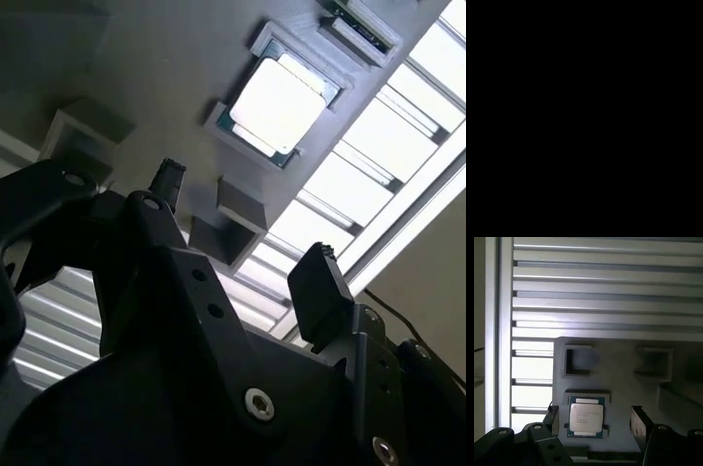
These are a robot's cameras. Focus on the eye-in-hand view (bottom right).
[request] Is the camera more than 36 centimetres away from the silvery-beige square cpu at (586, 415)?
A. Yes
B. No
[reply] B
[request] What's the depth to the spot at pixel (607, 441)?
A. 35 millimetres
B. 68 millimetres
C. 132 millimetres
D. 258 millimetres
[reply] D
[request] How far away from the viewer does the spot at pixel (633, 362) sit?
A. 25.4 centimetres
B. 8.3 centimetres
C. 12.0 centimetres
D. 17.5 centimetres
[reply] A
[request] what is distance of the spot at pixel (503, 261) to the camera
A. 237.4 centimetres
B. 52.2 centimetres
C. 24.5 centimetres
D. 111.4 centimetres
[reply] C
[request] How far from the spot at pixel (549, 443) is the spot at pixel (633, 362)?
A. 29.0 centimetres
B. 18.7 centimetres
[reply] B
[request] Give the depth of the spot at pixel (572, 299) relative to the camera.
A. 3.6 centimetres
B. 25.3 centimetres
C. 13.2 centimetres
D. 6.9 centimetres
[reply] B
